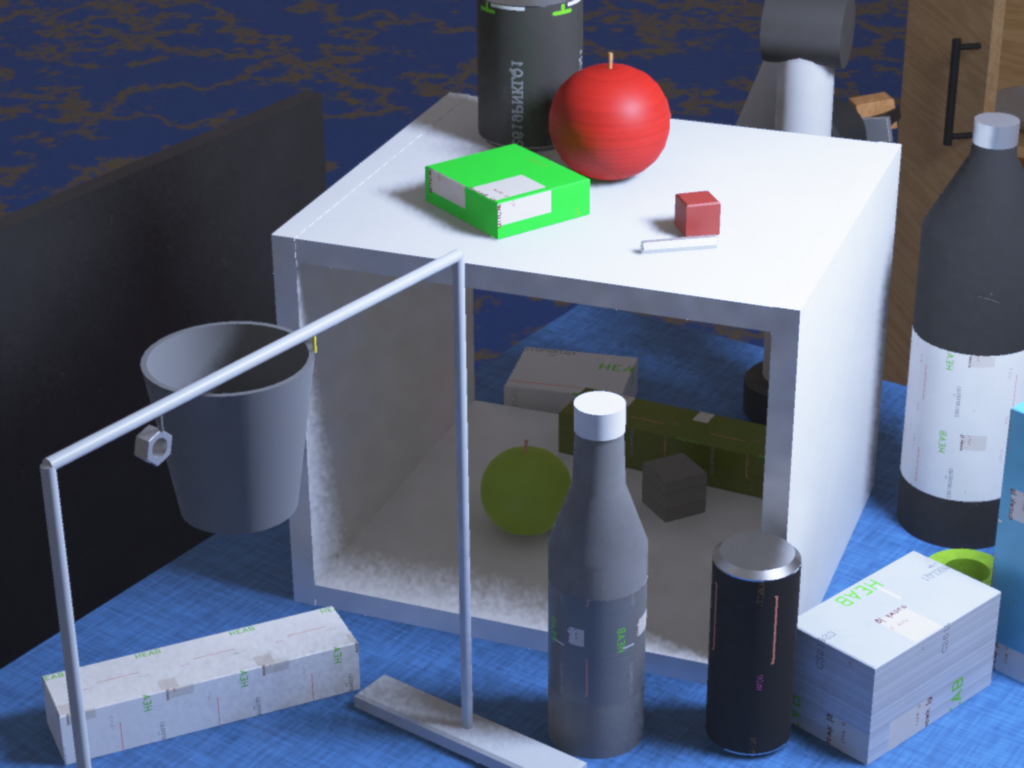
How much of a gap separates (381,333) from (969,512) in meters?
0.439

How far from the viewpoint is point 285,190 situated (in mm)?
2001

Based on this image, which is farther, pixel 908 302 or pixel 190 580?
pixel 908 302

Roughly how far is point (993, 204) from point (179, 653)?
615mm

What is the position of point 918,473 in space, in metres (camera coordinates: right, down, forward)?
(0.292, 0.064, 1.498)

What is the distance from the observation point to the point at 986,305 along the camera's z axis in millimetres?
1418

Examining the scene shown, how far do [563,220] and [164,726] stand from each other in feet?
1.337

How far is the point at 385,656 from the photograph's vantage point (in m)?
1.386

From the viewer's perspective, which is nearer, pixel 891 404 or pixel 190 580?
pixel 190 580

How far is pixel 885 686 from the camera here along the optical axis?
1.259 metres

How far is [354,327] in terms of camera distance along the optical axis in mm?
1433

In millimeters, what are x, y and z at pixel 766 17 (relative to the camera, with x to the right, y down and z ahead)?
(187, -269, 1531)

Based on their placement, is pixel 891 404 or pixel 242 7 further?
pixel 242 7

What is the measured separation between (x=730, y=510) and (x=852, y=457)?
0.339 ft

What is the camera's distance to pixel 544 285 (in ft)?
4.171

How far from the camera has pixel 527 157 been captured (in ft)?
4.522

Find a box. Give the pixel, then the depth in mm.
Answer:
(206, 682), 1300 mm

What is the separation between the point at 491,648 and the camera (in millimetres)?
1394
